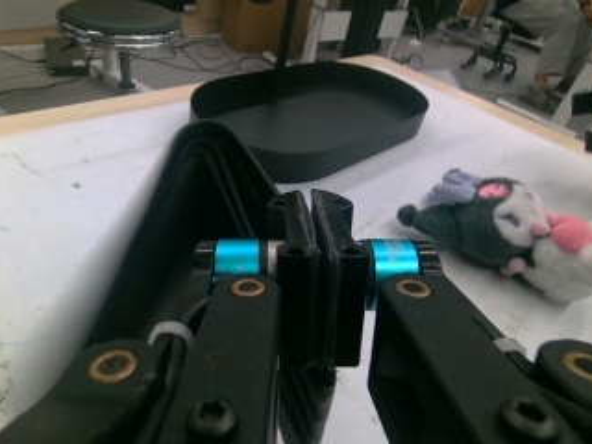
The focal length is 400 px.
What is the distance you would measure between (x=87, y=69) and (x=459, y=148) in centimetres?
193.5

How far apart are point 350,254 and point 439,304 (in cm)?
2.2

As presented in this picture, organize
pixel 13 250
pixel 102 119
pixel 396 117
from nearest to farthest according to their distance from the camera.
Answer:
pixel 13 250 < pixel 102 119 < pixel 396 117

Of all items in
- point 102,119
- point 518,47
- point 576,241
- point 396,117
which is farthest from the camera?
point 518,47

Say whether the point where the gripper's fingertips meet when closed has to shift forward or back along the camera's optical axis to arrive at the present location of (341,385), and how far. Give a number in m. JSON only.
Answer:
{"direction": "forward", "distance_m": 0.089}

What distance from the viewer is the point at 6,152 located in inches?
11.57

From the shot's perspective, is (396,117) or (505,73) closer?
(396,117)

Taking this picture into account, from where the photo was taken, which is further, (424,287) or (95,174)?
(95,174)

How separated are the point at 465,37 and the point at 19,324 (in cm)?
440.6

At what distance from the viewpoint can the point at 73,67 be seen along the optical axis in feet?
5.912

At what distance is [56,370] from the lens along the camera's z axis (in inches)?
6.89

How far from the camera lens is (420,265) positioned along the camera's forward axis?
0.091 metres

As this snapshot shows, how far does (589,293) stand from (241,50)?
257.7cm

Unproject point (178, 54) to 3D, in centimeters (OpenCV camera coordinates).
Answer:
(-70.2, -100.0, 233.7)

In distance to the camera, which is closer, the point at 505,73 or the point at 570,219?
the point at 570,219

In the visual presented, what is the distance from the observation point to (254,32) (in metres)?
2.468

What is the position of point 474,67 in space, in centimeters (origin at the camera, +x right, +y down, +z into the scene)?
(151.6, -131.9, 350.5)

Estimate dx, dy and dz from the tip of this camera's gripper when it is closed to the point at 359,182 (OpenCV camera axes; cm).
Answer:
(5.4, -4.2, 25.2)

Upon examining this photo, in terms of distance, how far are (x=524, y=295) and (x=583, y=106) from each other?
29.1 centimetres

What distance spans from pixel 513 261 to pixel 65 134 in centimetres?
36.2

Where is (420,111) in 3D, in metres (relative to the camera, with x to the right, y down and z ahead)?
(0.144, -0.128, 0.476)

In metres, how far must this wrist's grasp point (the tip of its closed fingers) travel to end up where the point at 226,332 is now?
0.054

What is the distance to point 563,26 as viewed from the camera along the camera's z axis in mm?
2951

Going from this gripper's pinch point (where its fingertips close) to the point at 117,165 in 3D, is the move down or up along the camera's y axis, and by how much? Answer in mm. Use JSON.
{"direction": "up", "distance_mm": 51}

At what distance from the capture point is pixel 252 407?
1.93 inches

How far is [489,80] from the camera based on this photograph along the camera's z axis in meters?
3.287

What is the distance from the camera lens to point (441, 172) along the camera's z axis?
0.412 meters
